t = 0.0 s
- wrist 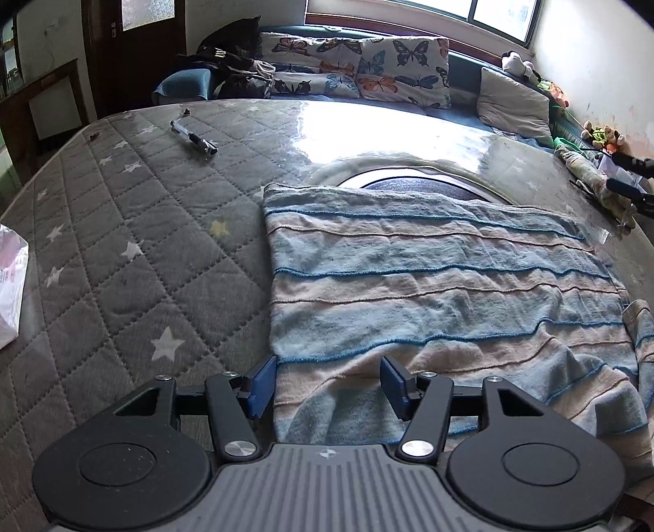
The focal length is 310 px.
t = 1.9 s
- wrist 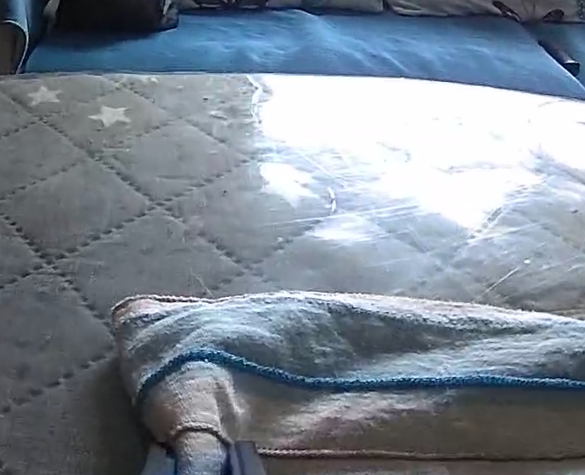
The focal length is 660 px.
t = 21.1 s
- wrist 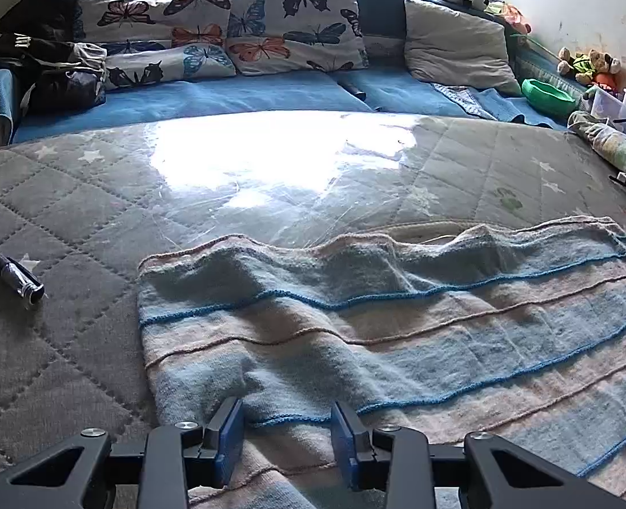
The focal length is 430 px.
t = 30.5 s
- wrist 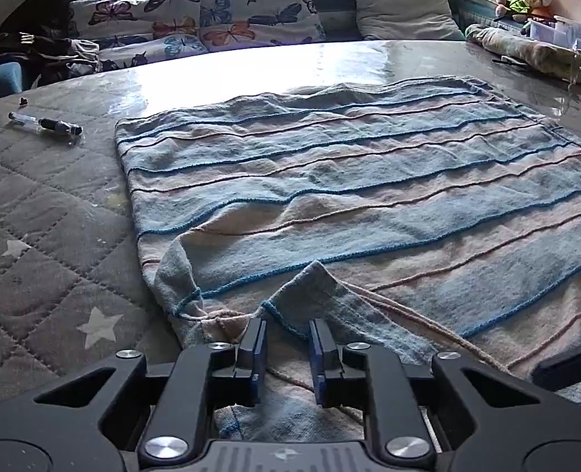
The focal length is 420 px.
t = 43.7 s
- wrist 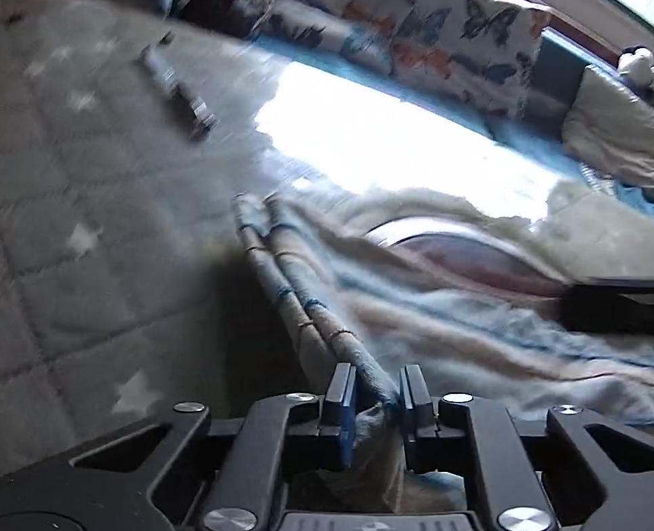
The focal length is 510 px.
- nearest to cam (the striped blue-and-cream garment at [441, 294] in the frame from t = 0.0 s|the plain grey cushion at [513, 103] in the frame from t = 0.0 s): The striped blue-and-cream garment.
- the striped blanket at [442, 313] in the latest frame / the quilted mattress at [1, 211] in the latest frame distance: 279 millimetres.
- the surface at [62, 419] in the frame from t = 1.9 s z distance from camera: 181 millimetres.
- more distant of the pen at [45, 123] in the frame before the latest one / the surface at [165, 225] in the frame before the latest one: The pen at [45, 123] in the frame before the latest one.
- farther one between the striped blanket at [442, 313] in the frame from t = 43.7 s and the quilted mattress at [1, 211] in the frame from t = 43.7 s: The striped blanket.
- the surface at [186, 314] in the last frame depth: 254 millimetres.
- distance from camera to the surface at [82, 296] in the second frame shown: 224 millimetres.
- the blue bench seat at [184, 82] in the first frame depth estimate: 957 millimetres.
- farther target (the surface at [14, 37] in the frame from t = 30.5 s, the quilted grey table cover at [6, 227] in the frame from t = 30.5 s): The surface at [14, 37] in the frame from t = 30.5 s.
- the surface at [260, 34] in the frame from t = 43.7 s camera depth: 1507 millimetres.
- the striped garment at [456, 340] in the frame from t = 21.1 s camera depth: 211 millimetres.
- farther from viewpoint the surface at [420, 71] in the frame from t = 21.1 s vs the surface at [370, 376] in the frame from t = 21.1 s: The surface at [420, 71] in the frame from t = 21.1 s.
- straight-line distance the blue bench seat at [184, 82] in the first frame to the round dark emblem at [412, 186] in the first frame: 1224 millimetres.
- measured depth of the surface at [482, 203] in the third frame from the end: 329 millimetres.
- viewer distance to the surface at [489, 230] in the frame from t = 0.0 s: 273 millimetres.
